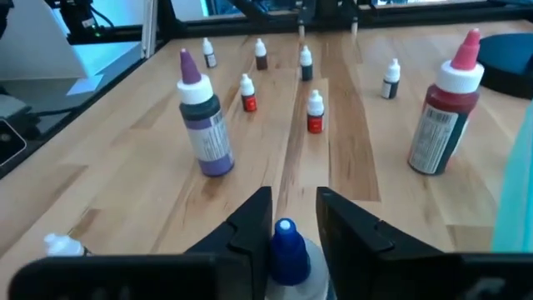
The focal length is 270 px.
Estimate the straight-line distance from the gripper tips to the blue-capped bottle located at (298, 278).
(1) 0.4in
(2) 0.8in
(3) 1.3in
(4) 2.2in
3
